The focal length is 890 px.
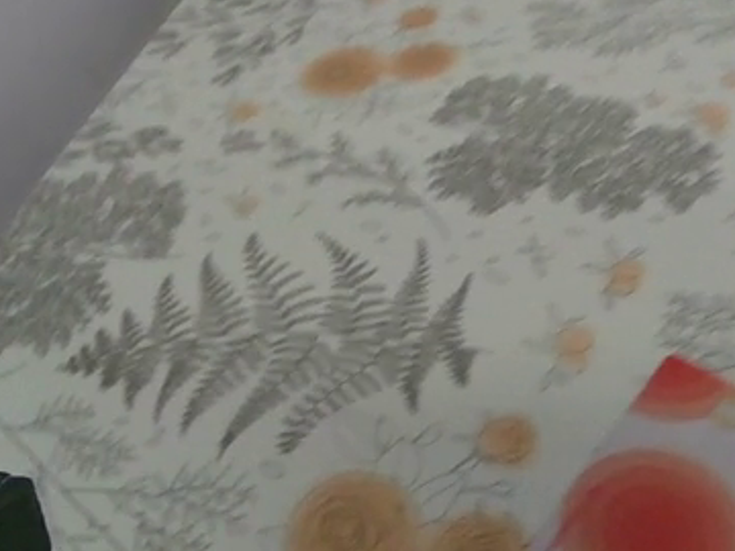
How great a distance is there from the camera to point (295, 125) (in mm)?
414

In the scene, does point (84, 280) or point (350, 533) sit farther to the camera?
point (84, 280)

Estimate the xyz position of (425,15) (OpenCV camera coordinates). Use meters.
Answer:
(0.031, -0.136, 0.454)

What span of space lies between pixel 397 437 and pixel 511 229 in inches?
3.85

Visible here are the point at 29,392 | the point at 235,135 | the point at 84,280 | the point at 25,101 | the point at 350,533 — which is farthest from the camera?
the point at 25,101

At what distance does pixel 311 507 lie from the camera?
28.5 cm

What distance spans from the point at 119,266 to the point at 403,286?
12.2 centimetres

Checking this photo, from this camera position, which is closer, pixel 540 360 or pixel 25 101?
pixel 540 360

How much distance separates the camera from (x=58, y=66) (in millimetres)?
471

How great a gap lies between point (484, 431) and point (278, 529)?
0.234 feet

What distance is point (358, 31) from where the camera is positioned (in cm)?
45.5

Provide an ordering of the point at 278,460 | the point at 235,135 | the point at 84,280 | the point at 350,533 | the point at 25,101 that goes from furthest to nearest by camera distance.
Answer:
the point at 25,101 > the point at 235,135 > the point at 84,280 > the point at 278,460 > the point at 350,533

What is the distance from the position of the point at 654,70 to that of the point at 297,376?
21.3cm

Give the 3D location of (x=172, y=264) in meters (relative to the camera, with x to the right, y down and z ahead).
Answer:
(-0.079, -0.005, 0.370)

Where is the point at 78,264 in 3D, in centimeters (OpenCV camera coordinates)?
(-12.0, -0.5, 38.2)

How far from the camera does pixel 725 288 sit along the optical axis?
11.97 inches

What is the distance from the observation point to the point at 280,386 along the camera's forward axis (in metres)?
0.319

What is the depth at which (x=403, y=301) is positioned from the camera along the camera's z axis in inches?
13.09

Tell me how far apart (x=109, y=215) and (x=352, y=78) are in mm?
130

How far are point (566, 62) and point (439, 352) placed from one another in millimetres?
171

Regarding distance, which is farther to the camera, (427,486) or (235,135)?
(235,135)

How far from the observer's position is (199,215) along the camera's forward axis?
1.270 ft

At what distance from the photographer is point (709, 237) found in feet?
1.053
